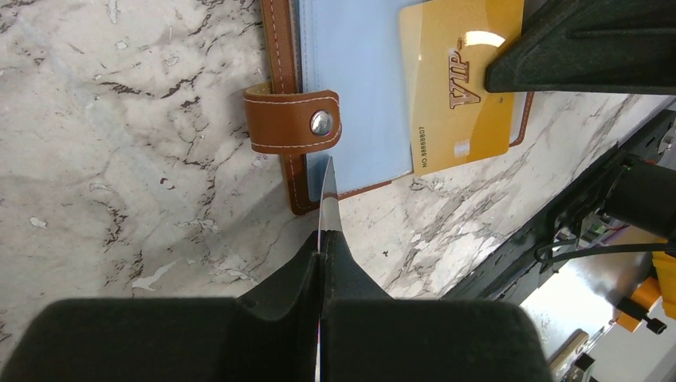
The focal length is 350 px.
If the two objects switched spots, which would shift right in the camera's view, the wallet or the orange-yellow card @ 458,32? the wallet
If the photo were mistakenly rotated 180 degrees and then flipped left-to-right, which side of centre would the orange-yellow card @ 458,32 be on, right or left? right
